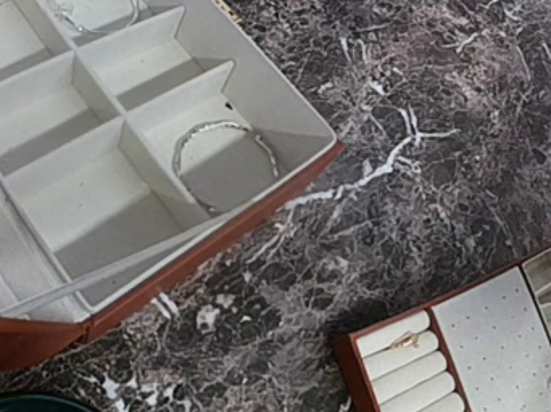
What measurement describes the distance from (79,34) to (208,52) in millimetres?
89

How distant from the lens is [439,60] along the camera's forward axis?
459 mm

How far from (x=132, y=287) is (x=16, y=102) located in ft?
0.475

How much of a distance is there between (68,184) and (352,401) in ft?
0.684

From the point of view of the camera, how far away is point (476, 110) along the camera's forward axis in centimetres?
45.1

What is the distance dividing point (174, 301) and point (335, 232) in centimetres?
11.4

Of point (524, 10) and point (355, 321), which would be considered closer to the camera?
point (355, 321)

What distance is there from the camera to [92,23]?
1.140ft

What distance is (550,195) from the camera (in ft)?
1.455

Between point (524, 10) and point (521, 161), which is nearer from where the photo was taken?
point (521, 161)

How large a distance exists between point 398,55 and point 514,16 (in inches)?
7.84

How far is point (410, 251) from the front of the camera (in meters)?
0.369

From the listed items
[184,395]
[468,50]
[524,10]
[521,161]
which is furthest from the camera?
[524,10]

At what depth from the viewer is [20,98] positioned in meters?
0.299

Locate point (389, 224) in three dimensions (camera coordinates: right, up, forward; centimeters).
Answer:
(7.7, -1.3, 37.2)

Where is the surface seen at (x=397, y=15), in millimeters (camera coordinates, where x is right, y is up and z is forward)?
(111, 166, 464)

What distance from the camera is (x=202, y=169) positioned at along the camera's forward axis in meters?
0.334

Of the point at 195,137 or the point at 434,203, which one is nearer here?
the point at 195,137

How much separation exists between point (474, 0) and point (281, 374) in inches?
16.64

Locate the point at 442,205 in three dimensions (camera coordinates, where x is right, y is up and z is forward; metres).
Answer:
(0.122, -0.001, 0.395)

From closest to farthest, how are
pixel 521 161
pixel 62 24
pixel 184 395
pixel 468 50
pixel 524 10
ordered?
pixel 184 395, pixel 62 24, pixel 521 161, pixel 468 50, pixel 524 10

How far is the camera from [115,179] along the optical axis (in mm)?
311

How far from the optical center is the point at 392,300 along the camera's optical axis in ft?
1.148
